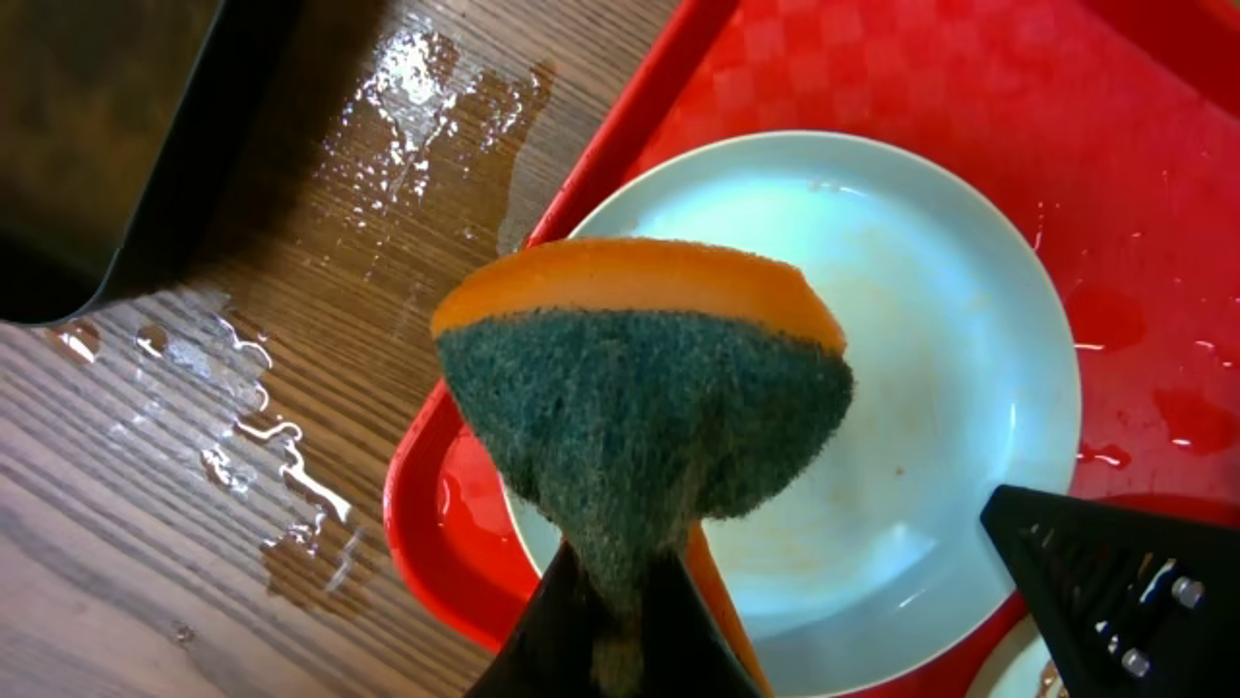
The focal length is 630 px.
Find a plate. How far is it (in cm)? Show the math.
Position in the image: (863, 571)
Edges: (759, 137), (973, 627)
Size in pixels = √((973 - 759)² + (627 - 137)²) = 535 px
Real size ≈ 17.9 cm
Distance from the camera = focal length × real size / size in pixels = 630 × 17.9 / 535 = 21.1 cm
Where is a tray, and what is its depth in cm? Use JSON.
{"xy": [1004, 86], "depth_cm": 20.4}
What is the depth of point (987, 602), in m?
0.212
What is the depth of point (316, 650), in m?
0.234
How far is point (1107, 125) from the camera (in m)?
0.205
